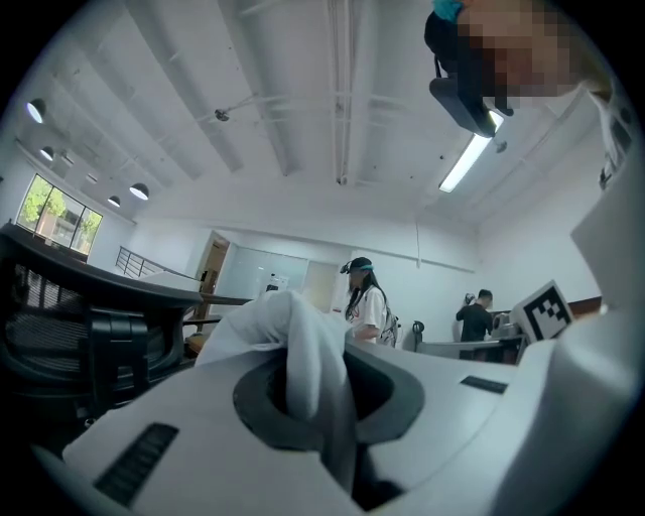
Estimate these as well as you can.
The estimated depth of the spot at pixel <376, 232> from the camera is 255.7 centimetres.
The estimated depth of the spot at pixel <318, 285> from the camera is 459.2 centimetres.
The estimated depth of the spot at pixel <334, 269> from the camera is 464.2 centimetres.
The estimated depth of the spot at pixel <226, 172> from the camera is 349.6 centimetres.
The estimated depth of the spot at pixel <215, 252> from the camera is 498.1 centimetres.
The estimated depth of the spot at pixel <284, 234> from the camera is 275.2 centimetres.
